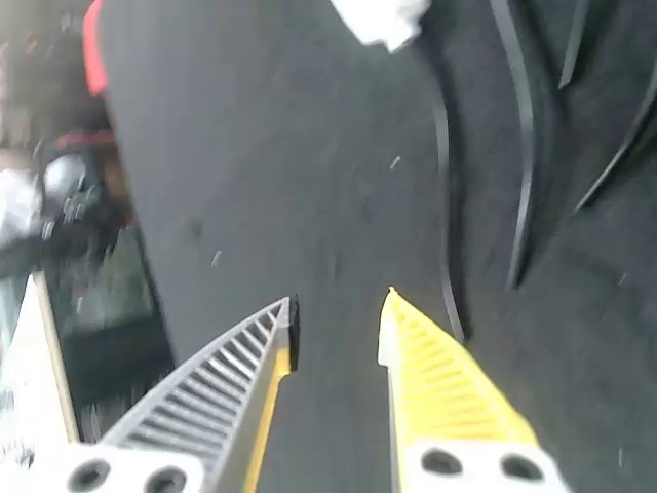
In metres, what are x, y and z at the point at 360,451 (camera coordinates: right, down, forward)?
(0.022, 0.132, 0.302)

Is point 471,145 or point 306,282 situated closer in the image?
point 471,145

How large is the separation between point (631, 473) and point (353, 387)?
15.7cm

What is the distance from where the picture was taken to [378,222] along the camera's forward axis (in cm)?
25.4

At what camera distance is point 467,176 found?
0.677ft

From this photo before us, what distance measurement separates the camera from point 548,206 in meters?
0.18

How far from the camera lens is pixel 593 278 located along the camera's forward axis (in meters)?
0.17

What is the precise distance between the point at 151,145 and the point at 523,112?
0.42m

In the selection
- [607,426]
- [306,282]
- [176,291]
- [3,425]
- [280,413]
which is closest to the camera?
[607,426]

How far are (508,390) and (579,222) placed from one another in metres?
0.08

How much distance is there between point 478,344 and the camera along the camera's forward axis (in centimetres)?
21.6

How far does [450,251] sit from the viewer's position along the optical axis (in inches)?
8.67

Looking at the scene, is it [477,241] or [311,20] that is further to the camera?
[311,20]

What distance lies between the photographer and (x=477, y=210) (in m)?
0.20

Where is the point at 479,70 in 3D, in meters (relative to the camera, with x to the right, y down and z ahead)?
(0.063, -0.073, 0.193)

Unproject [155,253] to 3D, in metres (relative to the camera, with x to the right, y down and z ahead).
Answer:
(-0.202, 0.007, 0.548)

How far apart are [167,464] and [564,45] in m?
0.18

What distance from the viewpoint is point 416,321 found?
122 mm

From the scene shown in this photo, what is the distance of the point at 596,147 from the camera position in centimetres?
16.4

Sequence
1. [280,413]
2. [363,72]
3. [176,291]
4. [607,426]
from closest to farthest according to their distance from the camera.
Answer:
[607,426] → [363,72] → [280,413] → [176,291]

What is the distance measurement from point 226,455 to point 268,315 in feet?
0.15

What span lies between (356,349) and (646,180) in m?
0.18

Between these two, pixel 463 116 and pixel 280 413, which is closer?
pixel 463 116
